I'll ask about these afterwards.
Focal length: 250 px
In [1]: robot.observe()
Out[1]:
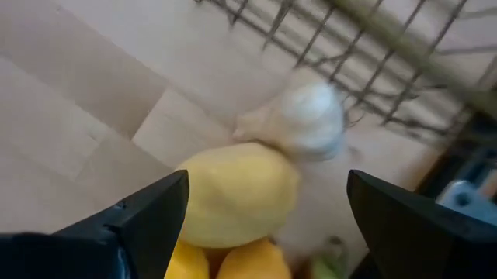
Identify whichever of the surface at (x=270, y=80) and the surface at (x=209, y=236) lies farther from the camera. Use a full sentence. Between the surface at (x=270, y=80) and the surface at (x=209, y=236), the one lying at greater depth is the surface at (x=270, y=80).
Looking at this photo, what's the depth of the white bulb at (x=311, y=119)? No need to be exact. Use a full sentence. Looking through the camera, the white bulb at (x=311, y=119) is about 129 mm away.
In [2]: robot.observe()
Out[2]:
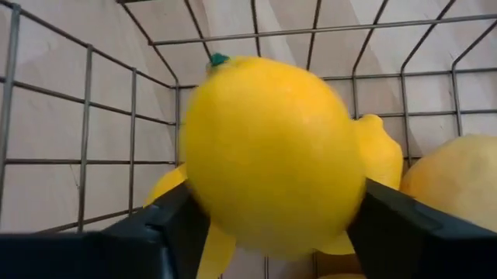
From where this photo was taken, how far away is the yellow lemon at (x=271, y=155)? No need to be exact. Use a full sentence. In this image, the depth of the yellow lemon at (x=271, y=155) is roughly 70 mm.
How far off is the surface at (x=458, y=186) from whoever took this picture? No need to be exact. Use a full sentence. The range from the camera to the surface at (x=458, y=186) is 95 mm.
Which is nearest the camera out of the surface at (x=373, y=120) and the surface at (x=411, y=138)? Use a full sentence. From the camera's viewpoint, the closer of the surface at (x=373, y=120) and the surface at (x=411, y=138) is the surface at (x=373, y=120).
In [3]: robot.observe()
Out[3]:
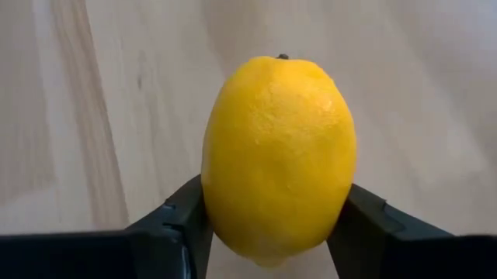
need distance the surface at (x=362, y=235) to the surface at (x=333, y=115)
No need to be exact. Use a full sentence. A string stretched from the surface at (x=362, y=235) to the surface at (x=333, y=115) would measure 34 mm.
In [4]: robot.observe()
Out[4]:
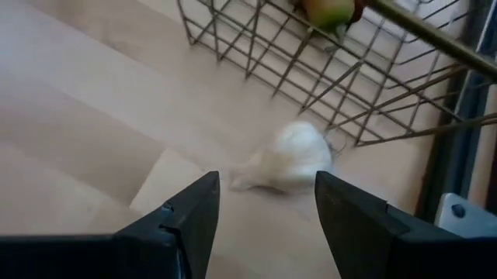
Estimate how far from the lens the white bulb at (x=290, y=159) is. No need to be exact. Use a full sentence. By my estimate, the white bulb at (x=290, y=159) is 172 mm from the camera.
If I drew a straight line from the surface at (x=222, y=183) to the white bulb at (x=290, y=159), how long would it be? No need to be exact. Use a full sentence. A straight line from the surface at (x=222, y=183) to the white bulb at (x=290, y=159) would be 49 mm long.
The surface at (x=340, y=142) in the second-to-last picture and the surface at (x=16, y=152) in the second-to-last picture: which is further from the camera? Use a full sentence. Comparing how far the surface at (x=340, y=142) in the second-to-last picture and the surface at (x=16, y=152) in the second-to-last picture are from the camera, the farther is the surface at (x=16, y=152) in the second-to-last picture.
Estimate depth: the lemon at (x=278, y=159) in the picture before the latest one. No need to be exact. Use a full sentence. The distance between the lens and the lemon at (x=278, y=159) in the picture before the latest one is 70 mm.
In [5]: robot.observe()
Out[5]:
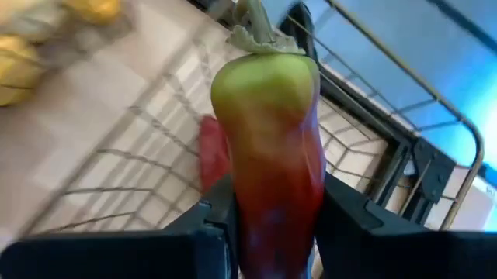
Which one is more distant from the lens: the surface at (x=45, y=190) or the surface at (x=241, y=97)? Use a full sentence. Between the surface at (x=45, y=190) and the surface at (x=241, y=97), the one lying at greater depth is the surface at (x=45, y=190).
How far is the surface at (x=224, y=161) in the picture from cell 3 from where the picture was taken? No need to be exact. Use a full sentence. The distance from the camera to the surface at (x=224, y=161) in the picture from cell 3 comes out to 74 mm.
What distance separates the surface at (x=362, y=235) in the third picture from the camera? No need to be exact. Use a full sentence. In camera coordinates, the surface at (x=362, y=235) in the third picture has a depth of 68 mm.
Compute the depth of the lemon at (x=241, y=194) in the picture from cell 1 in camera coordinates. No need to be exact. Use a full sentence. The scene depth at the lemon at (x=241, y=194) in the picture from cell 1 is 118 mm.
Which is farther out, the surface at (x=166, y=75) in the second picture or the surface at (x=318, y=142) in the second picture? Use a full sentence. Seen from the camera, of the surface at (x=166, y=75) in the second picture and the surface at (x=318, y=142) in the second picture the further one is the surface at (x=166, y=75) in the second picture.
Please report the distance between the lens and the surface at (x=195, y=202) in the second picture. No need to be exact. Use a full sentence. The scene depth at the surface at (x=195, y=202) in the second picture is 82 mm.
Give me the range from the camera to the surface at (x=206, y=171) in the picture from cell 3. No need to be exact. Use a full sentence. The depth of the surface at (x=206, y=171) in the picture from cell 3 is 80 mm.
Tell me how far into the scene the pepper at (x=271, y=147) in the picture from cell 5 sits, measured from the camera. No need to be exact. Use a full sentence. The pepper at (x=271, y=147) in the picture from cell 5 has a depth from the camera of 72 mm.
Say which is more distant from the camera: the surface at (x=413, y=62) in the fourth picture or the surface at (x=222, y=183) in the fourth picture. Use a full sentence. Of the surface at (x=413, y=62) in the fourth picture and the surface at (x=222, y=183) in the fourth picture, the one farther from the camera is the surface at (x=413, y=62) in the fourth picture.
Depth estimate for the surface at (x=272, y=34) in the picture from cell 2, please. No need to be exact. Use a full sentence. The camera is separated from the surface at (x=272, y=34) in the picture from cell 2 by 138 mm.
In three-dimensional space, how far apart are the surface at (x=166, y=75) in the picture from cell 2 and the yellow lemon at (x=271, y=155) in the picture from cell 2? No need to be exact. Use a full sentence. Going straight from the surface at (x=166, y=75) in the picture from cell 2 to the yellow lemon at (x=271, y=155) in the picture from cell 2 covers 126 mm.
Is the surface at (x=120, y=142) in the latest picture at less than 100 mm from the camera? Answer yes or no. no
